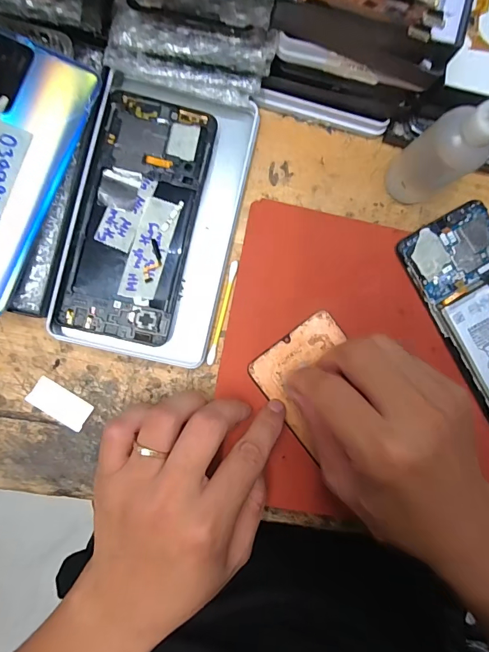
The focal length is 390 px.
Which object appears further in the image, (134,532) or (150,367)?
(150,367)

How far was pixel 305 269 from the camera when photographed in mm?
268

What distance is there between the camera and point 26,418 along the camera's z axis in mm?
254

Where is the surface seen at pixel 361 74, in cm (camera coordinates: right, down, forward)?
(7.0, -15.0, 23.5)

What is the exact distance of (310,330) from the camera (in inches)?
10.59

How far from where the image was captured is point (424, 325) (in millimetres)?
279

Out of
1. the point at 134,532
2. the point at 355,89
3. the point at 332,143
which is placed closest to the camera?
the point at 134,532

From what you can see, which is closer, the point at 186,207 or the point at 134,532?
the point at 134,532

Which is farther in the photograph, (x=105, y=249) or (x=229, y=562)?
(x=105, y=249)

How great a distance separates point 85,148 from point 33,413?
0.565 feet

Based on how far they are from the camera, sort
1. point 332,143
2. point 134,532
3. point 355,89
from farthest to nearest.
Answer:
point 332,143, point 355,89, point 134,532

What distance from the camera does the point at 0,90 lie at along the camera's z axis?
0.227 metres

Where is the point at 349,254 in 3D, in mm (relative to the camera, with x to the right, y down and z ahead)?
(73, -50, 273)

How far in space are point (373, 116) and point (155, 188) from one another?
156mm

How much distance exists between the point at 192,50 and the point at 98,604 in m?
0.318

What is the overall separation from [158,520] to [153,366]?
97 millimetres

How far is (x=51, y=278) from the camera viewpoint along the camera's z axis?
242mm

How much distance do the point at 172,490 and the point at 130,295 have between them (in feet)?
0.408

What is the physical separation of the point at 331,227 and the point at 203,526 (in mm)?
202

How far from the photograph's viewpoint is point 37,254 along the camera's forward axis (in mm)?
243

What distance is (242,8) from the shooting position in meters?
0.206

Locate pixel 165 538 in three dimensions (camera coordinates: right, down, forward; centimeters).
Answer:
(-4.1, 11.0, 20.4)

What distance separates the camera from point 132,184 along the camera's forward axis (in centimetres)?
26.0
